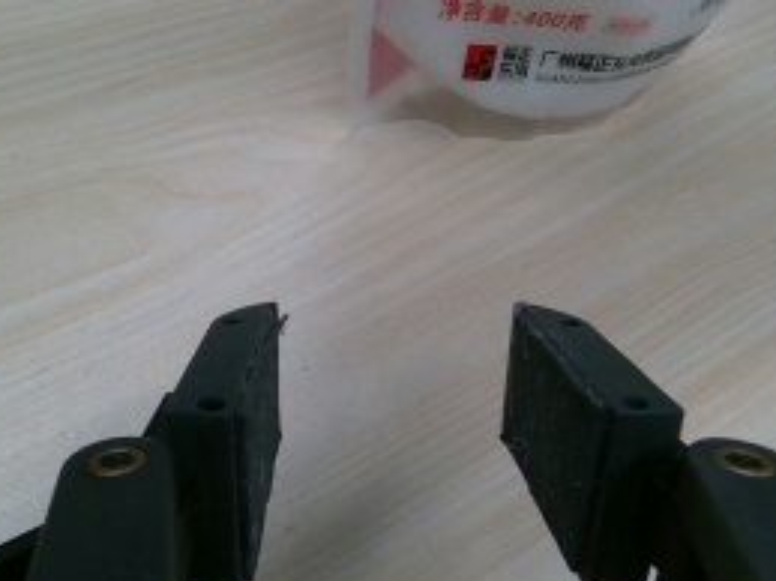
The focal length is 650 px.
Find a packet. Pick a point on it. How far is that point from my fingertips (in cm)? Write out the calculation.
Where the fingertips would meet: at (381, 331), depth ≈ 10.8 cm
Packet: at (537, 61), depth ≈ 16.9 cm
Ahead = object depth - fingertip depth = 16.9 - 10.8 = 6.1 cm
Right of the fingertips ≈ 4.3 cm
Down from the fingertips ≈ -7.3 cm
Total distance = sqrt(ahead^2 + right^2 + down^2) = sqrt(6.1^2 + 4.3^2 + (-7.3)^2) = 10.4 cm
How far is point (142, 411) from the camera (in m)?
0.141
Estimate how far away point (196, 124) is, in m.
0.182
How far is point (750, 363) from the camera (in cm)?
16.4
